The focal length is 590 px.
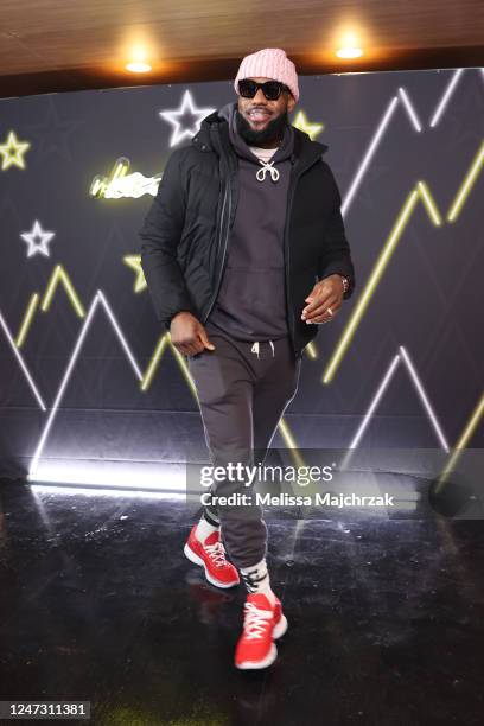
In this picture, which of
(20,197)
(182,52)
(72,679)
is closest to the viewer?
(72,679)

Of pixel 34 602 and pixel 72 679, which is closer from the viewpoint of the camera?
pixel 72 679

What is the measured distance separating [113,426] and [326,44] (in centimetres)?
203

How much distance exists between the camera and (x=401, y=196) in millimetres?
2713

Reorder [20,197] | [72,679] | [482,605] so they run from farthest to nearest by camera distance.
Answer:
[20,197] → [482,605] → [72,679]

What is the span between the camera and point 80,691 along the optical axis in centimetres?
154

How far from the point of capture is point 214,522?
84.4 inches

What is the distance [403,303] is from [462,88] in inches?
38.4

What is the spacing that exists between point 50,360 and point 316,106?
5.95ft

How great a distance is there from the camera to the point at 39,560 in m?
2.25

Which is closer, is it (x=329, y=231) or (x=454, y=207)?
(x=329, y=231)

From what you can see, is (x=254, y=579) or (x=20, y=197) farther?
(x=20, y=197)

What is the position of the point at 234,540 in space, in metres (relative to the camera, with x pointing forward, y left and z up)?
(1.65, 0.02, -0.50)

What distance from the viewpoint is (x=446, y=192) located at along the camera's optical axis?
269 centimetres

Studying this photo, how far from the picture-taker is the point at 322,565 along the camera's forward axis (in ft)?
7.24

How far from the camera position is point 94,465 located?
3.07m

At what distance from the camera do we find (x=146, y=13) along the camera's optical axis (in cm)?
212

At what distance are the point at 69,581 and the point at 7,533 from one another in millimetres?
538

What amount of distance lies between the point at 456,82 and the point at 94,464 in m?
2.51

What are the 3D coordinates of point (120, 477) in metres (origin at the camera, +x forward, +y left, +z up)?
(3.04, 0.63, -0.59)

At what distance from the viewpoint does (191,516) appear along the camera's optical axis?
8.68 ft

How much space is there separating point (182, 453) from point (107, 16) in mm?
1929

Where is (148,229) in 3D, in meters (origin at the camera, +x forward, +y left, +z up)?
(1.71, 0.27, 0.39)
